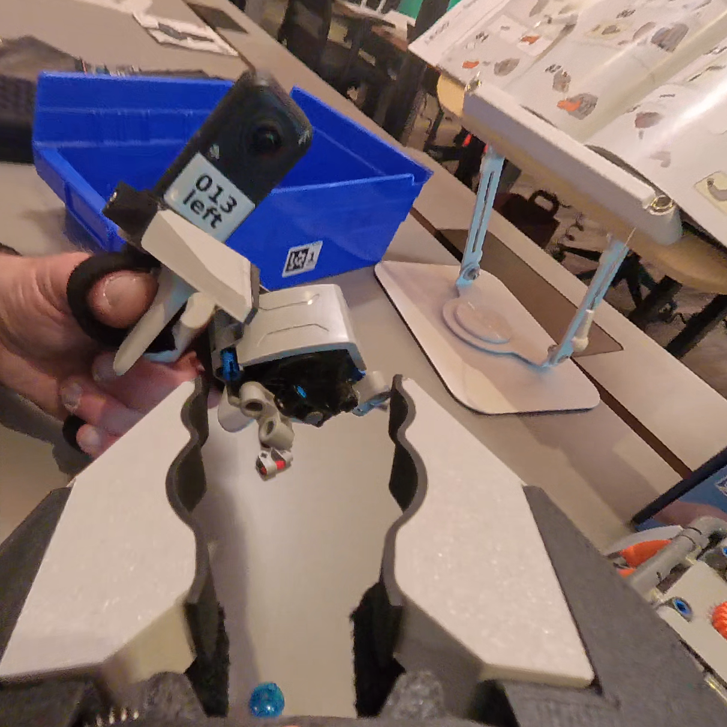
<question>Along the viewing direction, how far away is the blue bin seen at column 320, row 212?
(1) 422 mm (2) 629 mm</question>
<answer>1</answer>
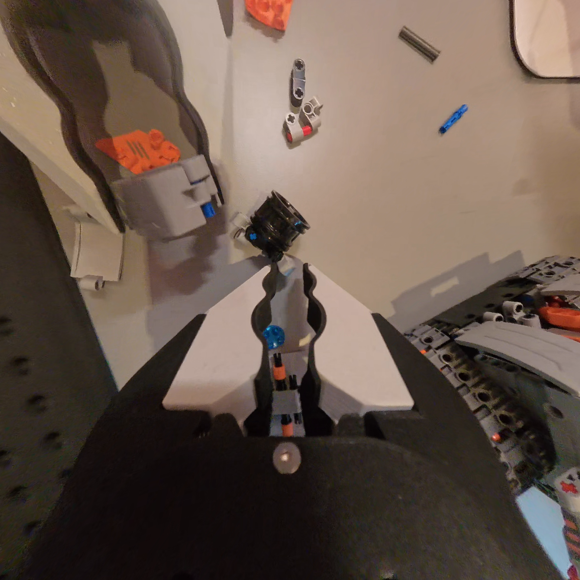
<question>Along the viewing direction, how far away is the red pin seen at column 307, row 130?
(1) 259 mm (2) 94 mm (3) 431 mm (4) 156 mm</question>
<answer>4</answer>
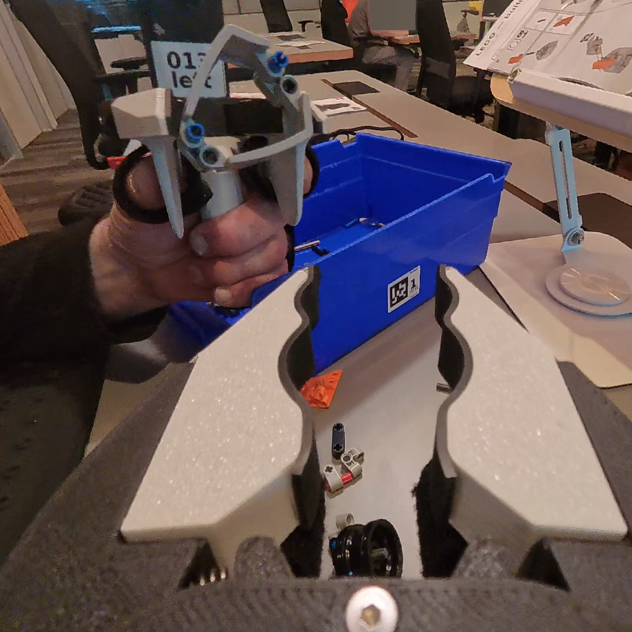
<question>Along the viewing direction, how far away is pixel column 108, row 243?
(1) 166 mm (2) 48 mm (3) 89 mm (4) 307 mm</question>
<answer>4</answer>
